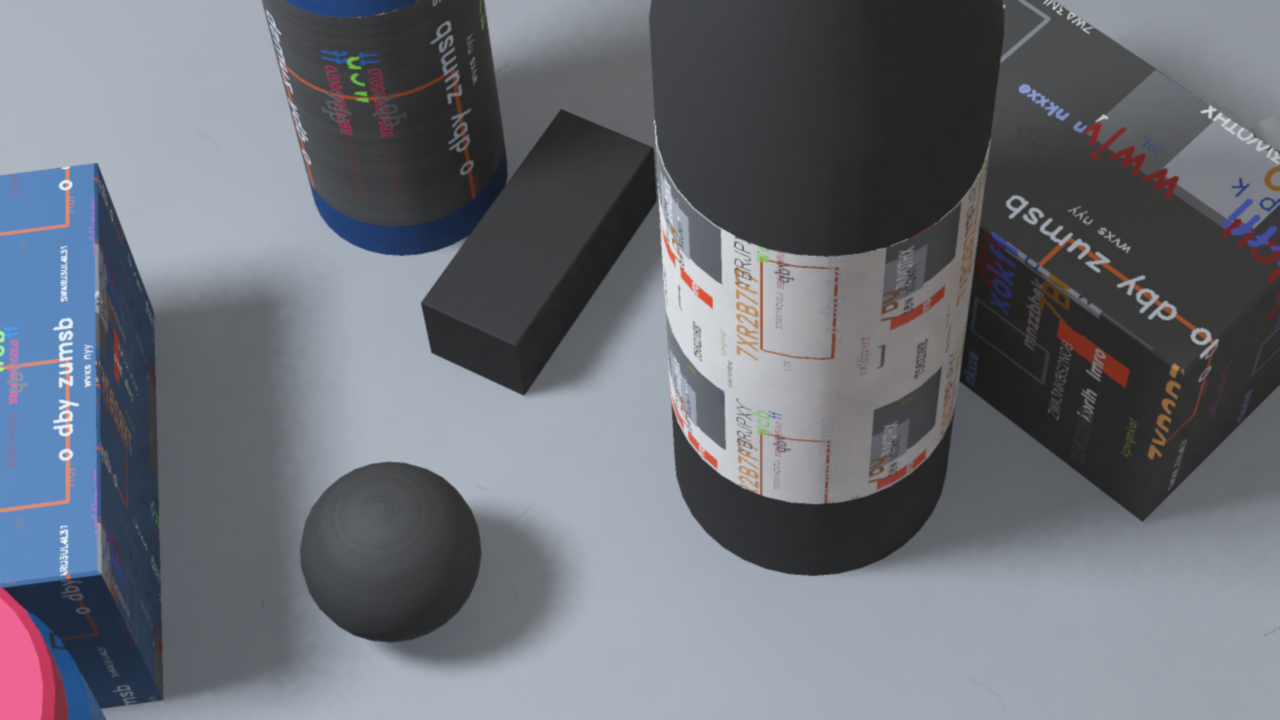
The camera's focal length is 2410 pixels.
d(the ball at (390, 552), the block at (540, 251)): 11 centimeters.
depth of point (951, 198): 53 centimeters.
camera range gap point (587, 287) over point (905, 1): 22 centimeters.
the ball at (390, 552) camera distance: 61 centimeters.
